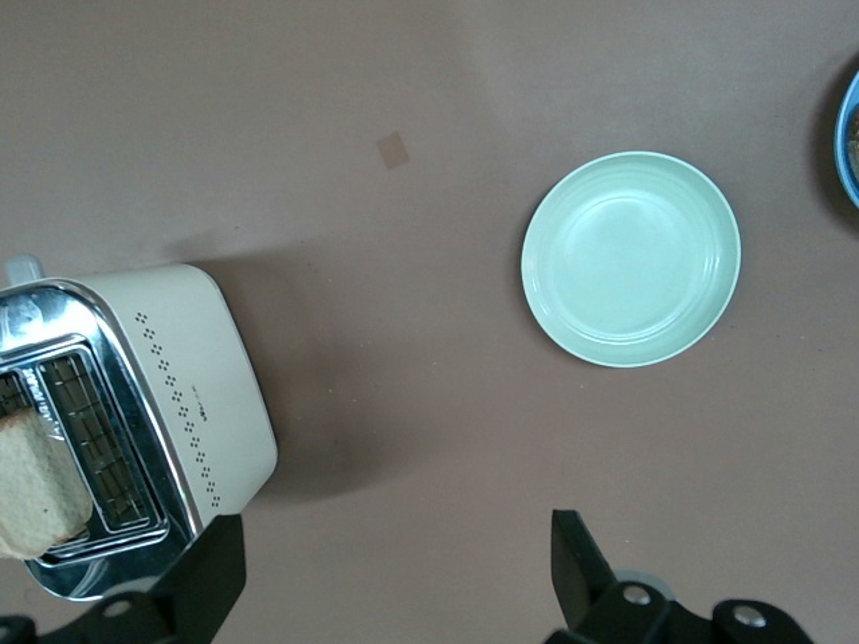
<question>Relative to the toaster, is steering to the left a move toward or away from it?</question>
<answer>toward</answer>
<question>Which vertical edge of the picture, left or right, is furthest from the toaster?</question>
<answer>right</answer>
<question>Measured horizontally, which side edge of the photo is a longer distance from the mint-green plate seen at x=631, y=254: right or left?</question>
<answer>left</answer>
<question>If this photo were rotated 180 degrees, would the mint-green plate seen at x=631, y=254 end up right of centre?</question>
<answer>no</answer>
